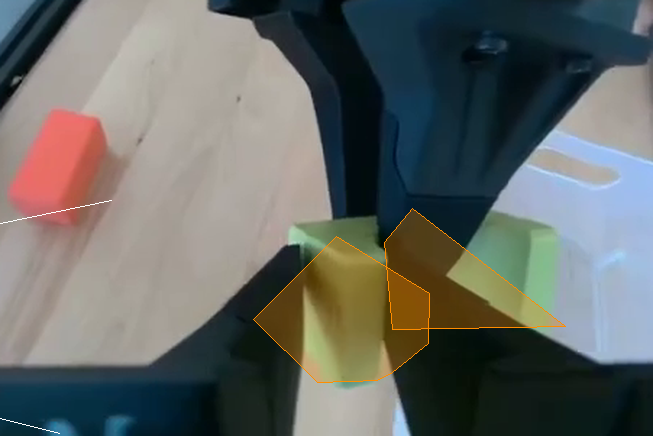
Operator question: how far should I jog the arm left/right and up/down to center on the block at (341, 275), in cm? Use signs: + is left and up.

0.2, 0.8

